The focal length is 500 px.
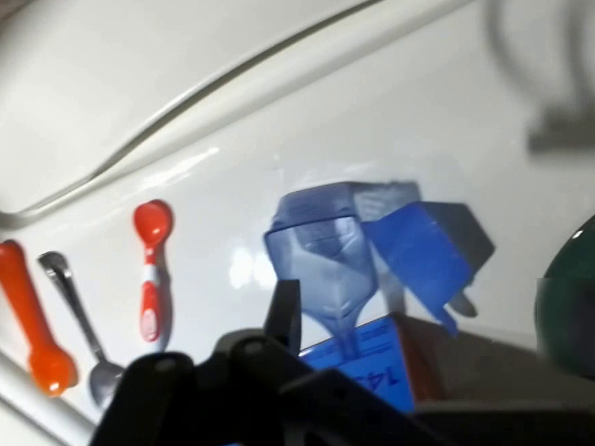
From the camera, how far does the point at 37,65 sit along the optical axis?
1.237 feet

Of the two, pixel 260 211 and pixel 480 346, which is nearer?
pixel 260 211

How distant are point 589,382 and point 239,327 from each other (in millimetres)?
355

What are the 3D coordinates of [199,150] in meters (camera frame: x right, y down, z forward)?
(-0.070, -0.053, 0.369)

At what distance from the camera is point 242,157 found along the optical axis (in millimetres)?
369

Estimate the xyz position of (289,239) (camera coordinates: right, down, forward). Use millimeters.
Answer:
(-5, 11, 323)

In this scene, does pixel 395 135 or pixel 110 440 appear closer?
pixel 110 440

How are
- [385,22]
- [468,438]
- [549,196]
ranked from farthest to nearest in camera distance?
[549,196] > [385,22] > [468,438]

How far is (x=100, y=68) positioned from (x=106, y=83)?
0.010m

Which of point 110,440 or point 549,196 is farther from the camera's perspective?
point 549,196

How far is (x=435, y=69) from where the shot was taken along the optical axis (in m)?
0.329

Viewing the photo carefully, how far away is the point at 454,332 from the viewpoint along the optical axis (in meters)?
0.415

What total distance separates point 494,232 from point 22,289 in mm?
387

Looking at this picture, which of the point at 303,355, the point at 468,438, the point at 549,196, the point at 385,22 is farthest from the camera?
the point at 303,355

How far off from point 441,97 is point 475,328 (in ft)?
0.738

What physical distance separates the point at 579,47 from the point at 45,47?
0.366 meters

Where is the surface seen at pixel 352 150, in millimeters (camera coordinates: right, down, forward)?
(40, -53, 361)

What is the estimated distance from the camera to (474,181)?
1.218 ft

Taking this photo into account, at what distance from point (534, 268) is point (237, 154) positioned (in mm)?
267

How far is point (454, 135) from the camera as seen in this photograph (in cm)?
35.3

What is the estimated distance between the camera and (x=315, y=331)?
0.439m

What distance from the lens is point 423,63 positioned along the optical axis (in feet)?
1.076

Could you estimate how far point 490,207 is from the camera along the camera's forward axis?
38.2cm
